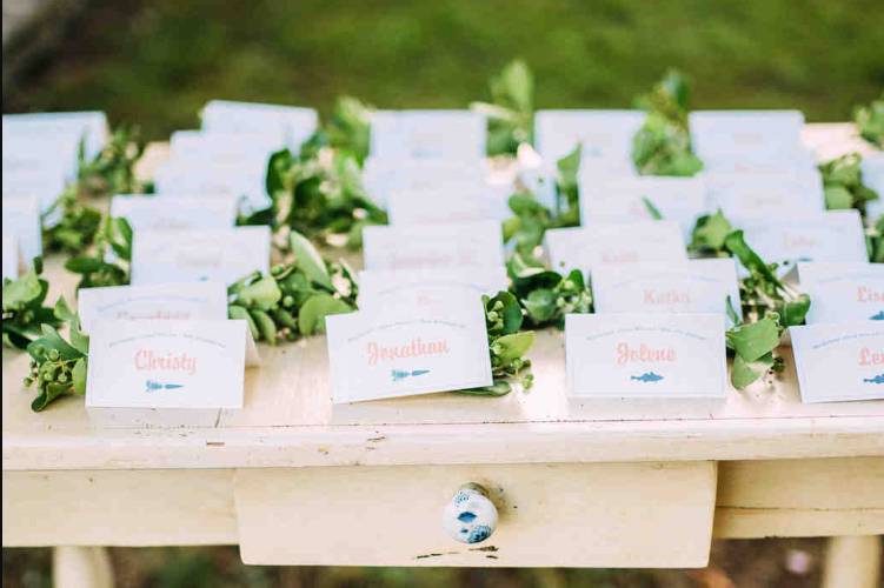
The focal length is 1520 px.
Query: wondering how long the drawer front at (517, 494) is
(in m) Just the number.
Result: 0.278
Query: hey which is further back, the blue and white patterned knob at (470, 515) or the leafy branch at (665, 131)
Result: leafy branch
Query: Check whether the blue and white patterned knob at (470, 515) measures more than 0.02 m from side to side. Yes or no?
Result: yes
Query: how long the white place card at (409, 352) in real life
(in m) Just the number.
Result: 0.092
